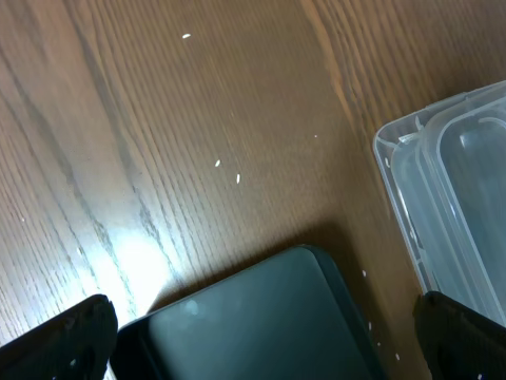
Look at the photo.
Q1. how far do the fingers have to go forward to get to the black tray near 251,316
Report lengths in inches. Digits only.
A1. 5.8

